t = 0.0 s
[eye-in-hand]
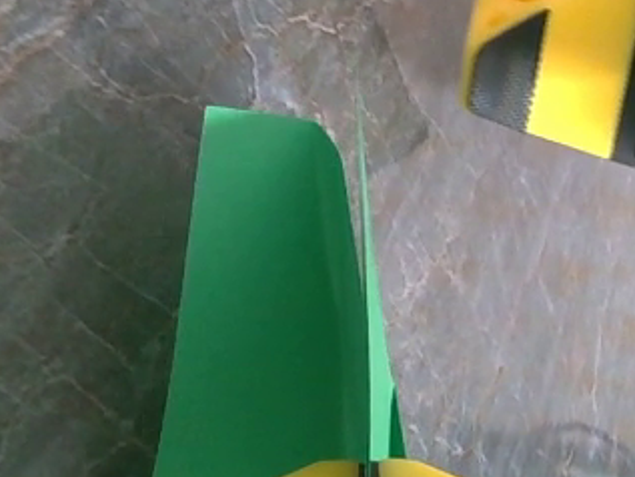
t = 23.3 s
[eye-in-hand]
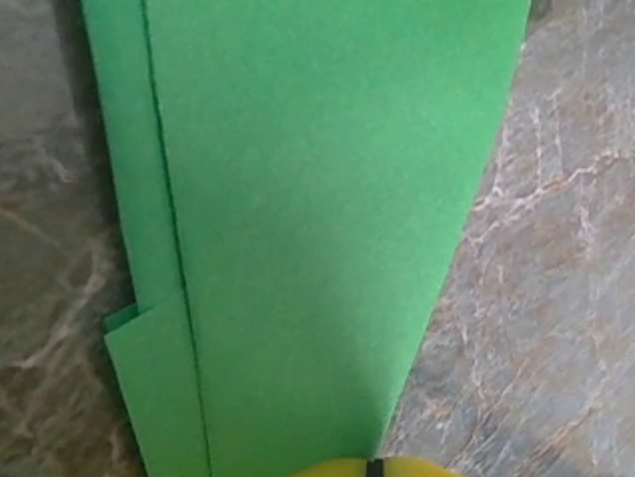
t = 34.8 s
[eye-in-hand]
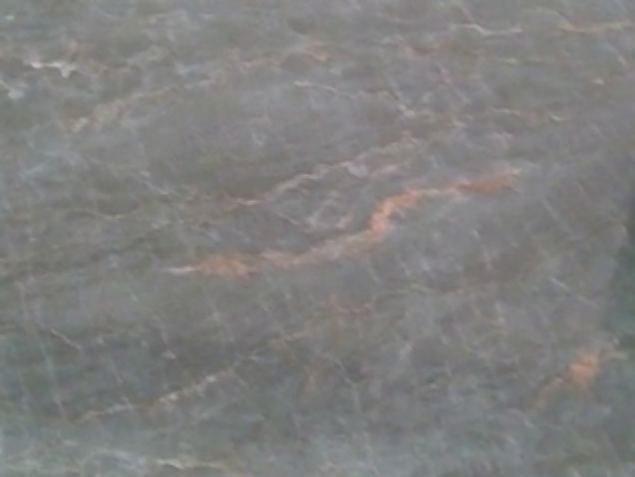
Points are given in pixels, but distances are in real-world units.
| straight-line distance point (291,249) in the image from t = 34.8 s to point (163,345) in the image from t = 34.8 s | 0.070 meters |
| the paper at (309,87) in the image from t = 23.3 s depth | 0.062 meters |
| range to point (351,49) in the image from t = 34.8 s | 0.414 meters |
